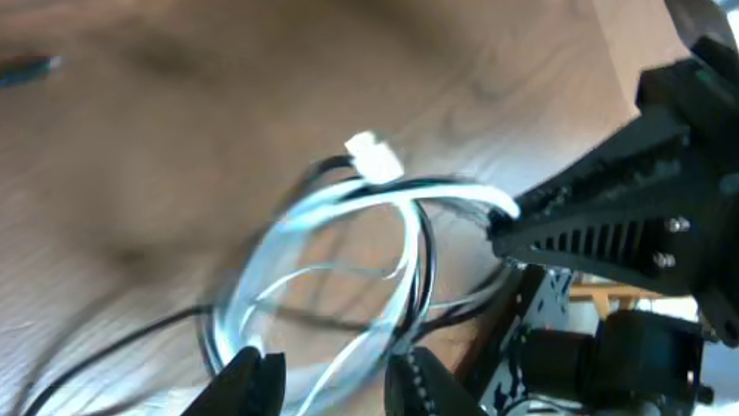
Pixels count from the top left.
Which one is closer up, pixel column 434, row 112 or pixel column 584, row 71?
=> pixel column 434, row 112
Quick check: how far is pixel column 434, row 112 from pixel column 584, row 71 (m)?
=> 0.385
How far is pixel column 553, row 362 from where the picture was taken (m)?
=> 0.434
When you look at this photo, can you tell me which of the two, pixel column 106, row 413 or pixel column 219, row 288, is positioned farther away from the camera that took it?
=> pixel column 219, row 288
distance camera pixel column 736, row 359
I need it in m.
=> 0.356
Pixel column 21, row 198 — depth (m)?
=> 0.217
